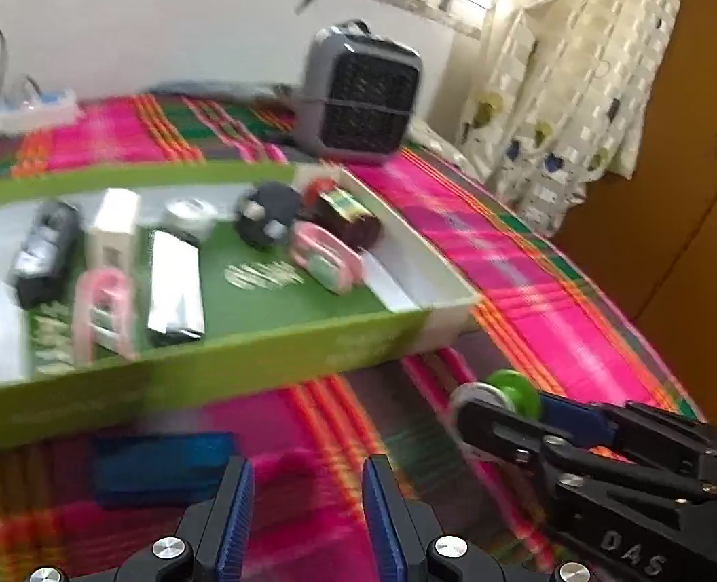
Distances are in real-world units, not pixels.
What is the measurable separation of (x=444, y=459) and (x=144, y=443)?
125 mm

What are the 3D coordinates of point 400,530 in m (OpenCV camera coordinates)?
(0.010, 0.050, 0.079)

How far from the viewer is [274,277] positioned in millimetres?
226

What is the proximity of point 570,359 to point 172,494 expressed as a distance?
0.871 ft

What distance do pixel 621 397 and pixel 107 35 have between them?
672mm

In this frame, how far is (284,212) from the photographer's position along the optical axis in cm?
23.7

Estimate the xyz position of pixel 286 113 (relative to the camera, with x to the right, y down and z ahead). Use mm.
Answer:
(-85, -232, 503)

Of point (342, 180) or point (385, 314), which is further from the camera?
point (342, 180)

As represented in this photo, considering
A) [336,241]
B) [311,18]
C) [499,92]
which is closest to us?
[336,241]

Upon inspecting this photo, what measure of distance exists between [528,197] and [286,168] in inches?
32.29

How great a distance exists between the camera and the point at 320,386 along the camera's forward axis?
0.597ft

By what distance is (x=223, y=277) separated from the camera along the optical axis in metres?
0.211

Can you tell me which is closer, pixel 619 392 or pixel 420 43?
pixel 619 392

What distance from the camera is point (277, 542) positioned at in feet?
0.400

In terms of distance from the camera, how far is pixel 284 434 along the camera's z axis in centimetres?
15.8

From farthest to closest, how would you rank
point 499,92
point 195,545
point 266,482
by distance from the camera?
point 499,92 > point 266,482 > point 195,545

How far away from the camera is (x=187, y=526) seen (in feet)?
0.247

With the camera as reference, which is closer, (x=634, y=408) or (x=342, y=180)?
(x=634, y=408)

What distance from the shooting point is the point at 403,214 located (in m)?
0.352

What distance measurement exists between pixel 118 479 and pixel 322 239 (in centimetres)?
17.5

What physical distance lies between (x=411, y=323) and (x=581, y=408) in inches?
3.46

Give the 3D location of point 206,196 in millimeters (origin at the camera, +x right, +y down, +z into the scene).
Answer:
(-93, -62, 247)

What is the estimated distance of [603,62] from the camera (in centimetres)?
67.1
